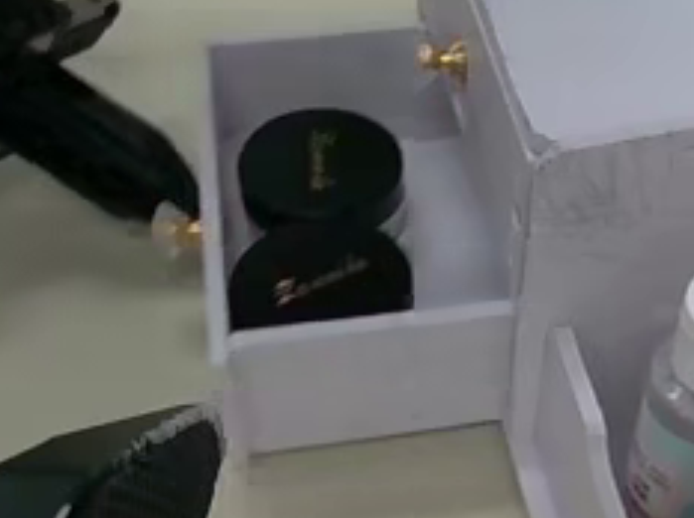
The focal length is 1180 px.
The physical width of the black-lidded compact near <314, 165> comes out to five centimetres.
The black-lidded compact near <314, 165> and the gold knob near <445, 61> are six centimetres apart.
